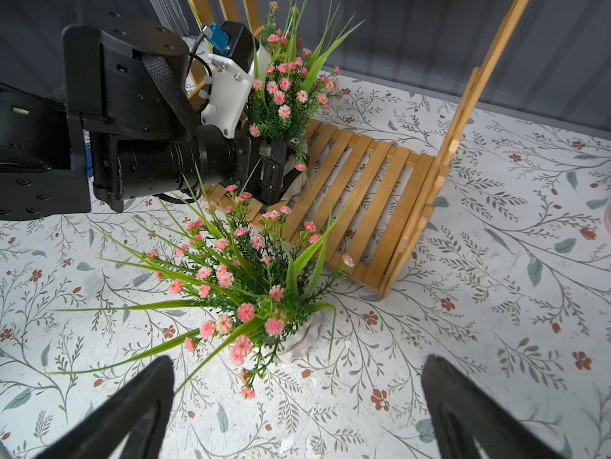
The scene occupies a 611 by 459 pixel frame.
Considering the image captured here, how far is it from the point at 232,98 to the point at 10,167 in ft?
0.56

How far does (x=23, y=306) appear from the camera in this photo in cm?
36.2

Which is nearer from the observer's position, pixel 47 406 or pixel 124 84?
pixel 124 84

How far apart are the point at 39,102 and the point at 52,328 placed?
301mm

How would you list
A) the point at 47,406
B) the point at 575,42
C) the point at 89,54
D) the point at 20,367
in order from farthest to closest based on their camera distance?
1. the point at 575,42
2. the point at 20,367
3. the point at 47,406
4. the point at 89,54

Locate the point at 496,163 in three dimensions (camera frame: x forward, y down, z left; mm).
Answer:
(394, -94, -294)

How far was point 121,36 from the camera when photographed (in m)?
0.16

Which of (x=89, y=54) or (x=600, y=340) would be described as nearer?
(x=89, y=54)

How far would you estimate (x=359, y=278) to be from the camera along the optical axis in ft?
1.03

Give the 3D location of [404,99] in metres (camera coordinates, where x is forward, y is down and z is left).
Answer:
(0.482, -0.229, -0.186)

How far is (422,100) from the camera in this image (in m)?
0.48

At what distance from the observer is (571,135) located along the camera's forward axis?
0.40 metres

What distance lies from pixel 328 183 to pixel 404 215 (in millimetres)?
119

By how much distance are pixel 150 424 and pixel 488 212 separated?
0.42 metres

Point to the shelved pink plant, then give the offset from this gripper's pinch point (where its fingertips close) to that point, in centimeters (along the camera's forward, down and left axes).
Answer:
(288, 91), offset (17.4, -18.5, 1.8)

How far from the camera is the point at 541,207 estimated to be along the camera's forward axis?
1.157 feet

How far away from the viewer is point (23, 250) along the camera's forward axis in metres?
0.41

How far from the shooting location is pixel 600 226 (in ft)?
1.09
